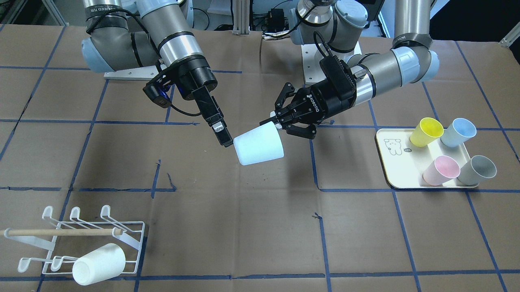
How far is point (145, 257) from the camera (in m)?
0.746
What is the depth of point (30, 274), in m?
0.712
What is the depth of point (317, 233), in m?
0.799
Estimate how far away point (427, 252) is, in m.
0.793
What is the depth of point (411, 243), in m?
0.798
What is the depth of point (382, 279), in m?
0.747
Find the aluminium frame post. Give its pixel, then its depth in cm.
(241, 7), 109.0 cm
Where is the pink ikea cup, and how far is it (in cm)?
(443, 169), 87.7 cm
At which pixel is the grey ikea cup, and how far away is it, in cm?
(475, 171), 85.3 cm
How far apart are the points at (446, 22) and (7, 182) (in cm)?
282.3
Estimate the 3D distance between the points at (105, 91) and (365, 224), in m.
0.976
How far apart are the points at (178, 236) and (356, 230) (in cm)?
49.8
